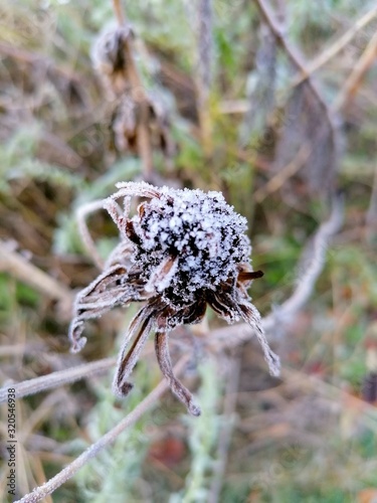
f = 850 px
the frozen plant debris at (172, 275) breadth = 5 cm
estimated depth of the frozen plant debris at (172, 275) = 18 cm
